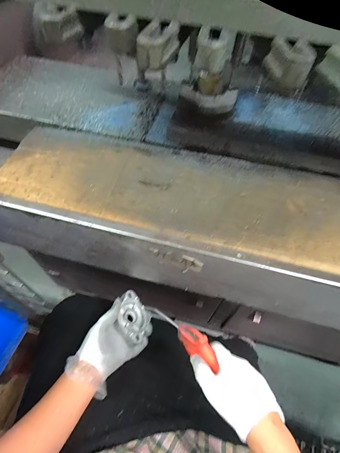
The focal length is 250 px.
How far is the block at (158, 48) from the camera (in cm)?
26.7
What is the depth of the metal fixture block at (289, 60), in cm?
25.3
